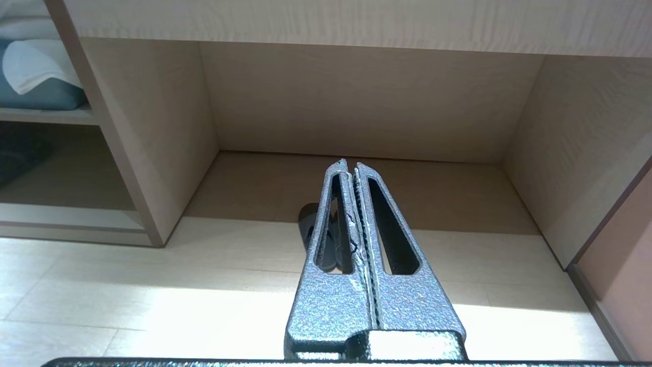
### Which is nearer to the camera, would you say: the surface at <455, 111> or the surface at <554, 336>?
The surface at <554, 336>

### Any idea how far the surface at <35, 22> is from the surface at <473, 100>?
Around 126.7 cm

### Along the viewing direction, how far away is the surface at <587, 272>?
Around 85.8 cm

### From the viewpoint of this shot, is the surface at <224, 204> under 50 cm away?
No

### For the surface at <35, 22> and the surface at <473, 100>, which is farther from the camera?
The surface at <473, 100>

### Find the distance between the surface at <429, 183> and the camera.
Around 122.1 cm

### I'm wondering how far the surface at <587, 272> is from the surface at <429, 183>.
Around 53.2 cm

